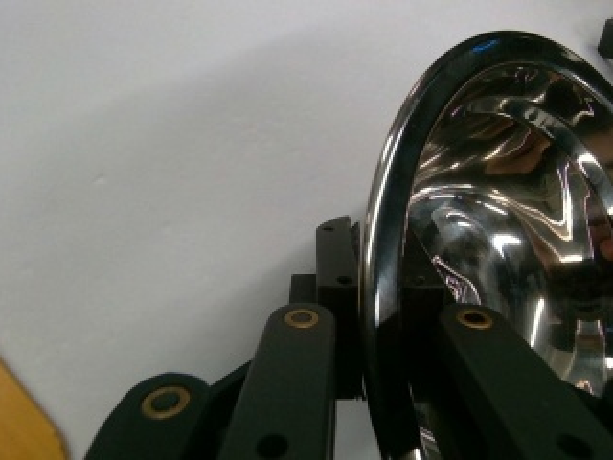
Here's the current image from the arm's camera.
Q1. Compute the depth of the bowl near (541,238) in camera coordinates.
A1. 159 mm

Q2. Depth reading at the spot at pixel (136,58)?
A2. 146 mm

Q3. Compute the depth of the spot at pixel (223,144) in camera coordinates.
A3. 152 mm

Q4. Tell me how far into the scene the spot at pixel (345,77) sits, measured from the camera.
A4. 178 mm

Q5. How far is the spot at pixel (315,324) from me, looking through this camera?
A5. 72 mm

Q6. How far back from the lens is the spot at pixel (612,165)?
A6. 145 mm

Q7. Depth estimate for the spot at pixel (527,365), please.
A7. 59 mm

